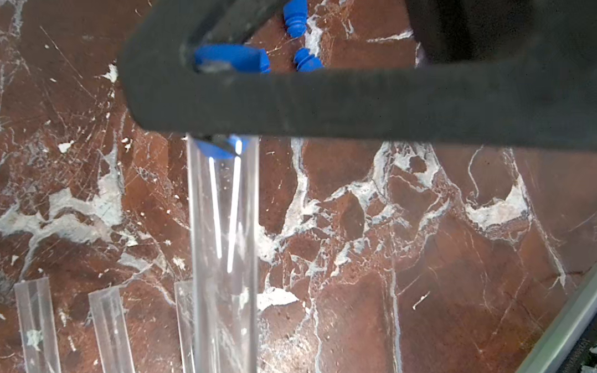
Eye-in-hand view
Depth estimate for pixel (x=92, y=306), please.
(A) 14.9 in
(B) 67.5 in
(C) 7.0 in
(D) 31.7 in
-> (C) 7.0 in
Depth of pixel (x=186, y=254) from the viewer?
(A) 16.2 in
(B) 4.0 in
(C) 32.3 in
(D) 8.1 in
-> (D) 8.1 in
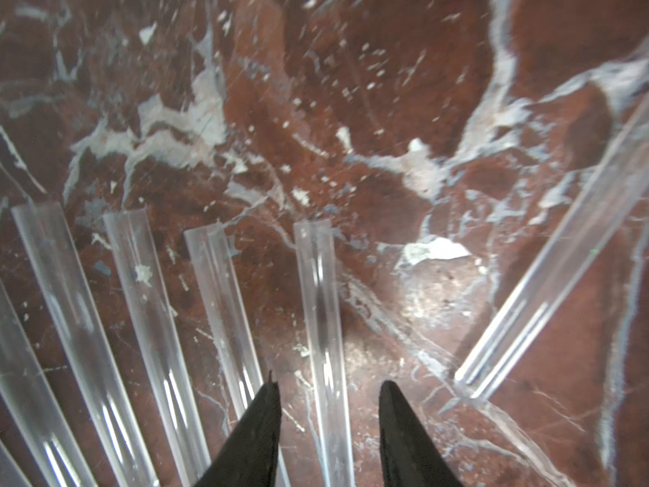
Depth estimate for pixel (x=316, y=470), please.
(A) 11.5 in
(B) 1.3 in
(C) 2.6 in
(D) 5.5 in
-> (D) 5.5 in
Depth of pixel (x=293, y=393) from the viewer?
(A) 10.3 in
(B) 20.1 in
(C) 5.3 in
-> (C) 5.3 in
